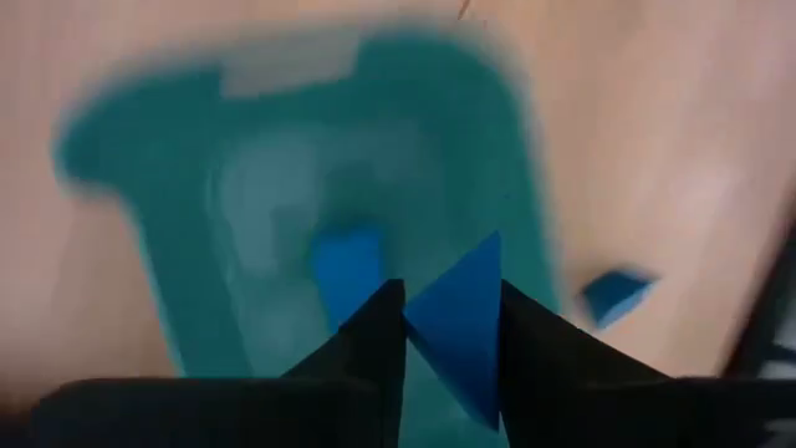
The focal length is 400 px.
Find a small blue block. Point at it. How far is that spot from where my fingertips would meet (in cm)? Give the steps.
Where the fingertips would meet: pixel (439, 298), depth ~ 11.0 cm
Small blue block: pixel (615, 291), depth ~ 28.7 cm
Forward = object depth - fingertip depth = 28.7 - 11.0 = 17.7 cm
Right of the fingertips ~ 14.3 cm
Down from the fingertips ~ 2.6 cm
Straight-line distance = sqrt(forward**2 + right**2 + down**2) = sqrt(17.7**2 + 14.3**2 + 2.6**2) = 22.9 cm
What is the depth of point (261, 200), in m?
0.221
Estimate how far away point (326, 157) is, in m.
0.225
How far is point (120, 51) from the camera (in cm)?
21.3
